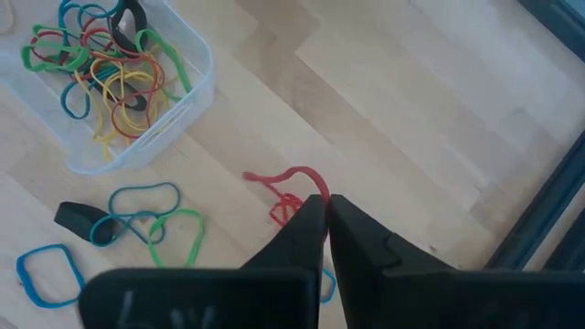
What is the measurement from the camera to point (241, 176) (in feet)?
1.000

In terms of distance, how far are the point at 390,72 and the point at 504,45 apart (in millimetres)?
151

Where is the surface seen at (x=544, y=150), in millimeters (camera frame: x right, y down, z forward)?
(300, -17, 349)

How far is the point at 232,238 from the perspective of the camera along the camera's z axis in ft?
0.979

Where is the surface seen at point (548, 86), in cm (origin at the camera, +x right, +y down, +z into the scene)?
(31.3, -9.6, 35.7)

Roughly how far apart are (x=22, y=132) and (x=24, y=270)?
0.131 m

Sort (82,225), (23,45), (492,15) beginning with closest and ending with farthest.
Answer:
(82,225) → (23,45) → (492,15)

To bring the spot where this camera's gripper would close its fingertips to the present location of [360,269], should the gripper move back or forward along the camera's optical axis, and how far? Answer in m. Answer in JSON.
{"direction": "back", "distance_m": 0.039}

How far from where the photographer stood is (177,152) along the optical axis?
300 millimetres

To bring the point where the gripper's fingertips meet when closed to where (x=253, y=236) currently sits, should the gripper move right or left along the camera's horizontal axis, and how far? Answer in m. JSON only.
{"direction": "left", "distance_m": 0.049}

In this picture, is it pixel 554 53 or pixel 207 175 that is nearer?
pixel 207 175

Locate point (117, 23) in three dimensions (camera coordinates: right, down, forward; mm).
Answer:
(-165, -134, 278)

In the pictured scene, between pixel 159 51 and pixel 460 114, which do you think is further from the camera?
pixel 460 114

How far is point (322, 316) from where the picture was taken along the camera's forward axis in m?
0.300

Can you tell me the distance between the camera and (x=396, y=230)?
31.9 centimetres

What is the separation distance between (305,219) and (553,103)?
0.425 m

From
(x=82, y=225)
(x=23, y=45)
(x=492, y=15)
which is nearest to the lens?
(x=82, y=225)

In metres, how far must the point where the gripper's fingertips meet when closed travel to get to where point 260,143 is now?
0.210

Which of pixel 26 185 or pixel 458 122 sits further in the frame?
pixel 458 122

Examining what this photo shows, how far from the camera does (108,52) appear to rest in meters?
0.277

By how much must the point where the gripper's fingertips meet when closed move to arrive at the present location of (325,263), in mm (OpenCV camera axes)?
(25, 83, 197)

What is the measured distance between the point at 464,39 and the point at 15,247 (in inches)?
20.48

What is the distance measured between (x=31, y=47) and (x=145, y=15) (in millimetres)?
113

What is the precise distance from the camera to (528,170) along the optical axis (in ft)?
1.129

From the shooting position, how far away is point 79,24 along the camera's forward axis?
0.965 feet

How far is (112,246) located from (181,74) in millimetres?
182

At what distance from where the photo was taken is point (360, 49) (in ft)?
1.091
